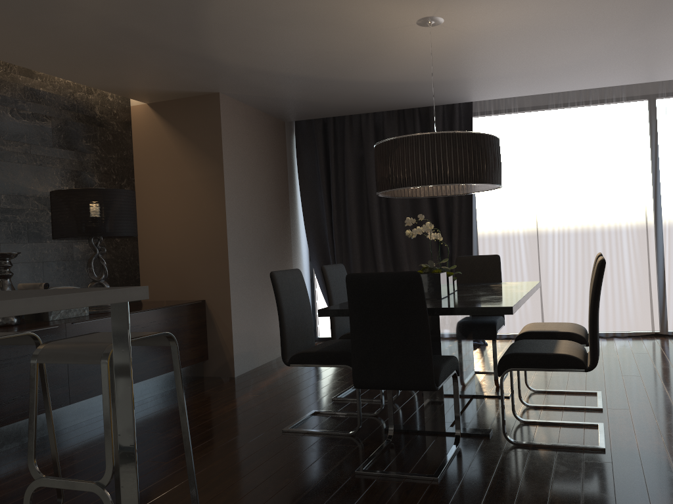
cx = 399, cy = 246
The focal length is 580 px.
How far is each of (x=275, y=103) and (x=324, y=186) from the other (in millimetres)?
1232

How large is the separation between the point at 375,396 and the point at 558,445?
1.57 meters

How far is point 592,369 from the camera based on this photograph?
2.90 m

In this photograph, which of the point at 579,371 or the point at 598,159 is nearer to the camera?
the point at 579,371

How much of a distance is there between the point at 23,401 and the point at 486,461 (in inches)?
109

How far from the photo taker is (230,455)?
10.2ft

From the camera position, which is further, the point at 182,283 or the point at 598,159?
the point at 598,159

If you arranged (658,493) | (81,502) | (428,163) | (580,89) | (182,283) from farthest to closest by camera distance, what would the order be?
(580,89) → (182,283) → (428,163) → (81,502) → (658,493)

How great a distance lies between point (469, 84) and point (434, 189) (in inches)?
78.7

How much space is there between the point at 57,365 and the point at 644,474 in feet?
11.4

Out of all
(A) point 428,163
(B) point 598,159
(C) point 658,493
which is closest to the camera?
(C) point 658,493

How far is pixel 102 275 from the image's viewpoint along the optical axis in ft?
14.8

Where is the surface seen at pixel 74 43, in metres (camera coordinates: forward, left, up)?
(3.75, 2.11, 1.32)

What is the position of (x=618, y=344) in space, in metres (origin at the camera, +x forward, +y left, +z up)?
(5.66, -2.14, -0.96)

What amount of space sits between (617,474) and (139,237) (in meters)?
4.51

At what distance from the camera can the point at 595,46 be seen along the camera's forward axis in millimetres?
4358

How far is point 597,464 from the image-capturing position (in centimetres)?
273

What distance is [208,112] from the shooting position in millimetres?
5089

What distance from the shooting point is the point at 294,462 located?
9.71 ft

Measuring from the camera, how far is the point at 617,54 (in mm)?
4562

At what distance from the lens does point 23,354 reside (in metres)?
3.49

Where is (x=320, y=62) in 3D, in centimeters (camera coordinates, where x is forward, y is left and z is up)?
(438, 60, 140)
